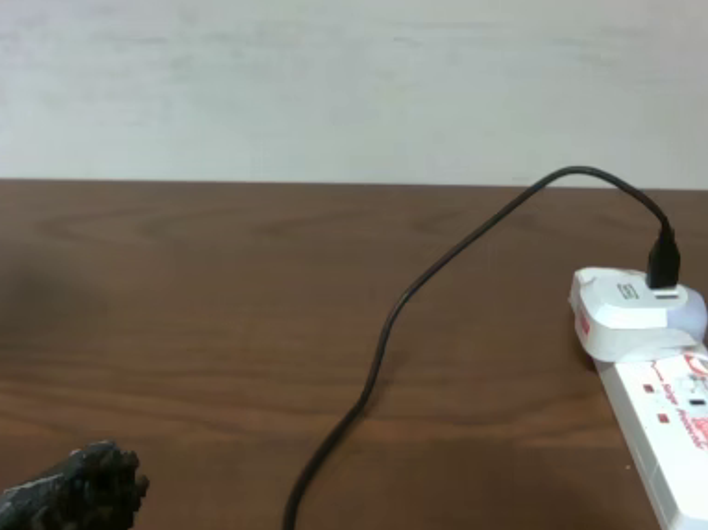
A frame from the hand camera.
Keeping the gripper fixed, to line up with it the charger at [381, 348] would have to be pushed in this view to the right.
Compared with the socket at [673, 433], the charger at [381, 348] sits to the left in the photo.
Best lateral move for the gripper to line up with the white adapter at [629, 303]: right.
